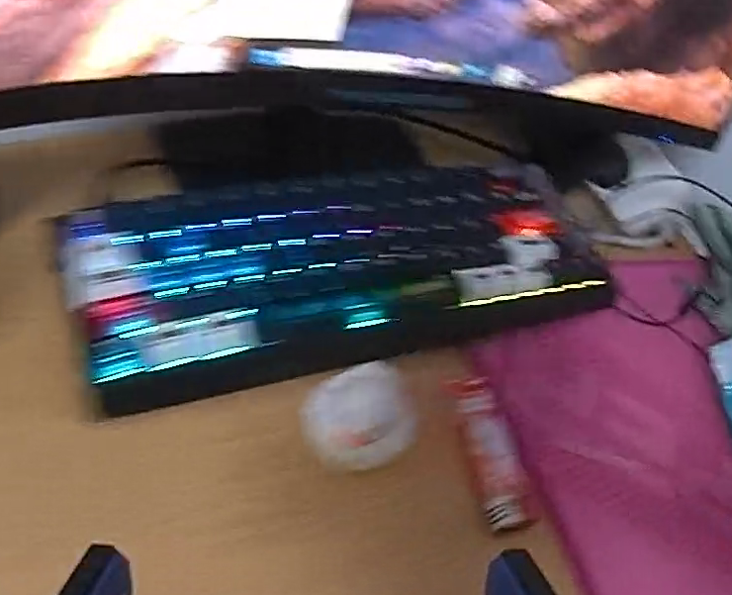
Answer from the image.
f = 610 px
how far away is the point at (x=55, y=463) from the camera in this shot
Measure in centimetres. -> From where the picture was taken, the point at (x=55, y=463) is about 21.8 cm away.
Quick one: depth of the point at (x=98, y=306), in centimetres? -> The picture puts the point at (x=98, y=306) at a depth of 24.9 cm.
What's the 3D distance the point at (x=5, y=463) to the point at (x=55, y=463), in centimetres? -> The straight-line distance between the point at (x=5, y=463) and the point at (x=55, y=463) is 2.3 cm.
Distance from camera: which is greater, the point at (x=5, y=463) or the point at (x=658, y=338)? -> Between the point at (x=5, y=463) and the point at (x=658, y=338), the one lying at greater depth is the point at (x=658, y=338).
Going by depth from the camera, is the point at (x=355, y=365) the nearer one relative to the point at (x=118, y=369)? Return a boolean. -> false
Distance of the point at (x=610, y=76) from the lens, in centimetres? -> Relative to the camera, the point at (x=610, y=76) sits at a depth of 31.5 cm.
